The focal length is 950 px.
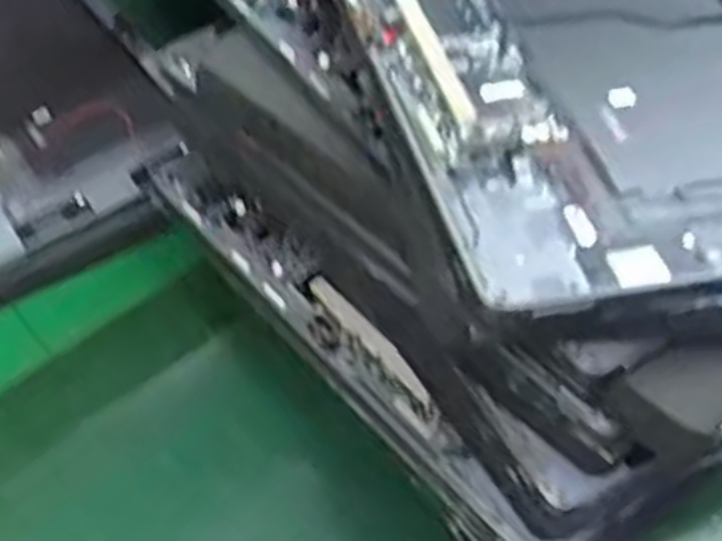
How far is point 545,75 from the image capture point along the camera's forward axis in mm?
363

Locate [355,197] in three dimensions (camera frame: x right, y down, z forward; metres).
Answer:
(-0.003, -0.028, 0.374)

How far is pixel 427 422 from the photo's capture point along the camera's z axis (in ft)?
1.298

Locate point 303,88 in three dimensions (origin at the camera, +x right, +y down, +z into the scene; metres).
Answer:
(-0.025, -0.073, 0.392)

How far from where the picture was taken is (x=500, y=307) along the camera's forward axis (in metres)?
0.285

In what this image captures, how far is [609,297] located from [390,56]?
0.419 feet

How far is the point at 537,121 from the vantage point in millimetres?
343

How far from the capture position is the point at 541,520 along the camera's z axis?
36.8 cm

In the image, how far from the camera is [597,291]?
0.292m

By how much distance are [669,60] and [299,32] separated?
14.7 cm

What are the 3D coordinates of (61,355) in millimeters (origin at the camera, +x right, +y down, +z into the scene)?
(-144, 41, 438)

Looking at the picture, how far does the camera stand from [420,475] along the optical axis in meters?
0.386

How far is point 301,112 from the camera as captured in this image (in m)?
0.384

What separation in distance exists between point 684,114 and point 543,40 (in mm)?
60

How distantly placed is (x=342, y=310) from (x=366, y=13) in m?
0.127

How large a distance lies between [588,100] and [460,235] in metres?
0.089

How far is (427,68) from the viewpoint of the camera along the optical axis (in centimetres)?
35.8

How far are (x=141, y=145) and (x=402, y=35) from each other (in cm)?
18.9
